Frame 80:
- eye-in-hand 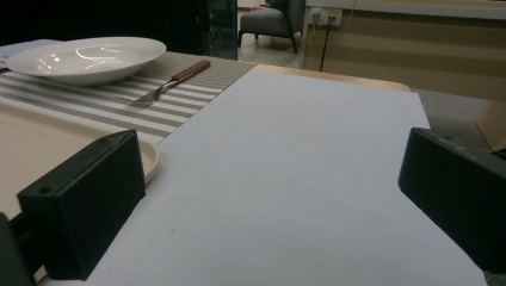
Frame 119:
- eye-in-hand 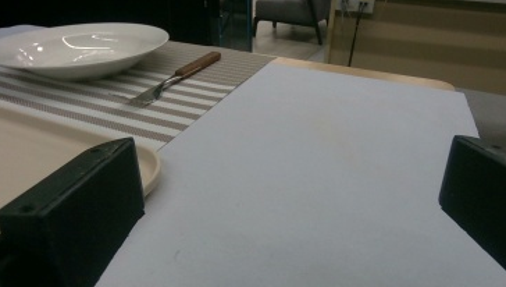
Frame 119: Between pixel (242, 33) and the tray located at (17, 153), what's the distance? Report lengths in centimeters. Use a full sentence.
Going straight from pixel (242, 33) to the tray located at (17, 153) covers 194.2 cm.
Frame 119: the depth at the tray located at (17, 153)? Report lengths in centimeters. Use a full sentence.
Relative to the camera, the tray located at (17, 153) sits at a depth of 24.5 cm.
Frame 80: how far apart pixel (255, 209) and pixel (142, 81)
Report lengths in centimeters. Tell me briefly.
Between pixel (255, 209) and pixel (142, 81), the distance is 30.2 cm.
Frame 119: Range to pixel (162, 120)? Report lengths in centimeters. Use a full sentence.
The estimated depth of pixel (162, 120) from the camera is 29.7 cm.
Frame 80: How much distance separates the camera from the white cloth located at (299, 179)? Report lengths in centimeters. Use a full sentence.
The camera sees the white cloth located at (299, 179) at a depth of 21.0 cm.
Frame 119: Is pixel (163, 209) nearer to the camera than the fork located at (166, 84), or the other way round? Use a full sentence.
Between the fork located at (166, 84) and pixel (163, 209), the one that comes first in depth is pixel (163, 209).
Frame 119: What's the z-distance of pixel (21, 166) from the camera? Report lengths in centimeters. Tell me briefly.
Pixel (21, 166) appears at a camera distance of 23.1 cm.
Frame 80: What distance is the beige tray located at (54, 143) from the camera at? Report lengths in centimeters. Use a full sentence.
In camera coordinates, the beige tray located at (54, 143) has a depth of 24.4 cm.
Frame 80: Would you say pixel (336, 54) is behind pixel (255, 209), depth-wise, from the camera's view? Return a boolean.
true
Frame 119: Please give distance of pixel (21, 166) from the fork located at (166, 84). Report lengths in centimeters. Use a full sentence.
The estimated distance from the fork located at (166, 84) to pixel (21, 166) is 18.1 cm.
